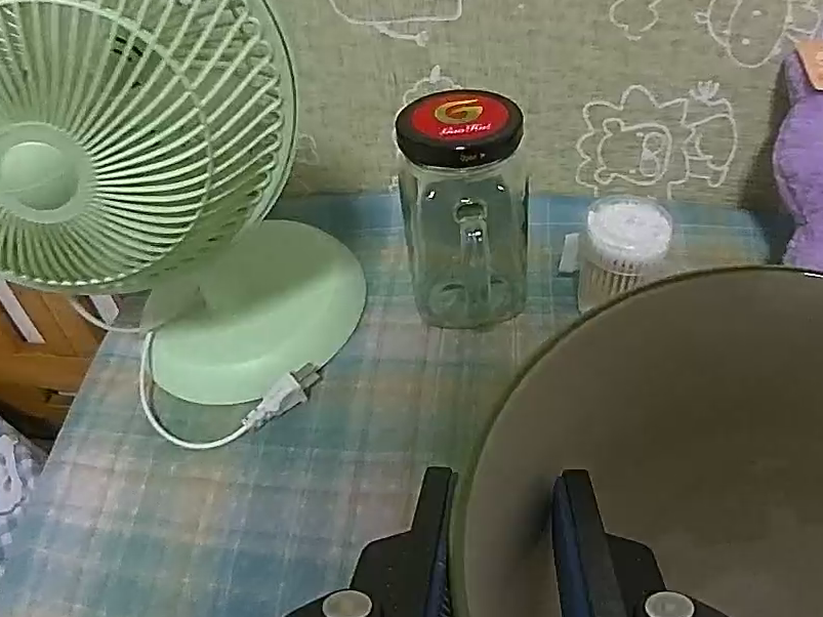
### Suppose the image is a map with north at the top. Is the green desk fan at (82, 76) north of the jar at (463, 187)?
yes

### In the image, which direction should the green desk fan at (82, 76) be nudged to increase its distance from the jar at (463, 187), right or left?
left

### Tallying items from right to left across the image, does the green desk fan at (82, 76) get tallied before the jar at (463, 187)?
no

